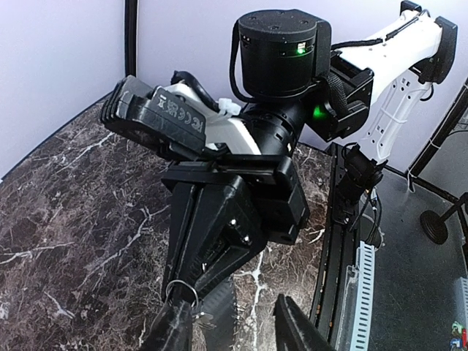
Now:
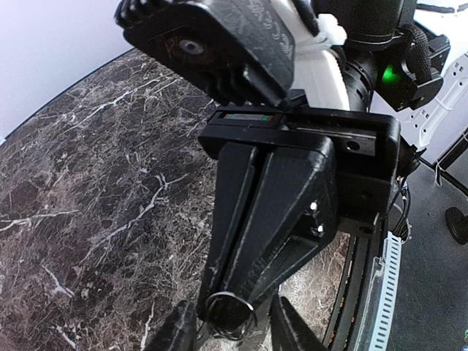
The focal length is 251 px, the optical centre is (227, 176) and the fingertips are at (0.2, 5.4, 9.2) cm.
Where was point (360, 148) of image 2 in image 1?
[264, 179]
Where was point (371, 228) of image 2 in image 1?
[288, 236]
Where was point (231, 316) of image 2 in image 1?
[182, 297]
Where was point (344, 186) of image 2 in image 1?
[261, 207]
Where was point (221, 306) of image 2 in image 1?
[175, 290]
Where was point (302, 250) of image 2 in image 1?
[237, 255]
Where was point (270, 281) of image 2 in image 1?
[213, 276]
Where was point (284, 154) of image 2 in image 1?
[209, 189]
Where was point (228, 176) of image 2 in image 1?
[178, 205]
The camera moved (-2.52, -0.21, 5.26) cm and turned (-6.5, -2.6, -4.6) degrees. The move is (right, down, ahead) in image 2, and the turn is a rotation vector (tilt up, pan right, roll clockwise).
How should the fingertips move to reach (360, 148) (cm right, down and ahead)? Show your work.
Same point in image 1: (264, 179)
Lens distortion: too large to triangulate
Estimated depth ~ 9.5 cm
Right of the camera ~ 5.5 cm
Down from the camera ~ -1.2 cm
From the fingertips = (right, down, depth) - fingertips = (5.5, -1.2, 9.5) - (0.2, 5.4, 9.2) = (5.3, -6.6, 0.3) cm
Would the fingertips close on that exact spot? no
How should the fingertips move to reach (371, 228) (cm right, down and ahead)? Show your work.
Same point in image 1: (288, 236)
Lens distortion: too large to triangulate
Estimated depth ~ 11.2 cm
Right of the camera ~ 7.3 cm
Down from the camera ~ 2.6 cm
From the fingertips = (right, down, depth) - fingertips = (7.3, 2.6, 11.2) - (0.2, 5.4, 9.2) = (7.1, -2.8, 2.0) cm
Would the fingertips close on that exact spot? no
